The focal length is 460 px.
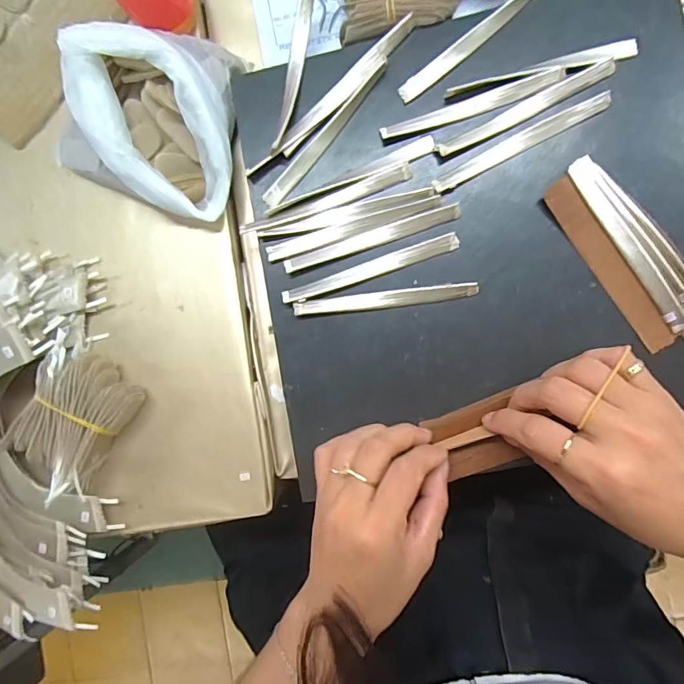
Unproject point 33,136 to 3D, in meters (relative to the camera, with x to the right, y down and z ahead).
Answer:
(-0.241, -0.161, 0.359)

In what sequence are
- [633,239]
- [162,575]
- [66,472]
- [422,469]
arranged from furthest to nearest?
[162,575], [66,472], [633,239], [422,469]

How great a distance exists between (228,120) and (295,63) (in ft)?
0.200

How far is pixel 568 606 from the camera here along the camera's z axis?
34.1cm

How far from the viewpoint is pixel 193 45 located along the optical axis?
0.323 metres

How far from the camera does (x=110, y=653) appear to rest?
1095 mm

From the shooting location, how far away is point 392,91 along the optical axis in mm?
313

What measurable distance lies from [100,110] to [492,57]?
26.3cm

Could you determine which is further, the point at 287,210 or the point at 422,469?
the point at 287,210

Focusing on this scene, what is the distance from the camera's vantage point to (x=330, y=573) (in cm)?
26.4

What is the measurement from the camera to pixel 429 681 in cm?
31.8

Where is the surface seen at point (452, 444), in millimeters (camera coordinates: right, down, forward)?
(69, 65, 288)

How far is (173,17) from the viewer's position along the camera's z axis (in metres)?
0.320

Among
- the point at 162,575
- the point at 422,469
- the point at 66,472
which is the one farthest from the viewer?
the point at 162,575

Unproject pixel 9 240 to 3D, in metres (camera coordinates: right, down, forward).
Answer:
(-0.258, -0.079, 0.356)

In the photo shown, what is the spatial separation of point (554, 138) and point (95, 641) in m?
1.351

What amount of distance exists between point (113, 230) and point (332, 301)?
0.596 feet

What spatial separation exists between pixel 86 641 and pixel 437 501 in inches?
47.07

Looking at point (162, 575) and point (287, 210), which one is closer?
point (287, 210)

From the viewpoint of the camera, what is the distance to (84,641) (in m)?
1.073

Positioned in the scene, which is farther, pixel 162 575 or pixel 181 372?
pixel 162 575

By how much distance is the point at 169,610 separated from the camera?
1093mm

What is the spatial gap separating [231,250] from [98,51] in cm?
14.9
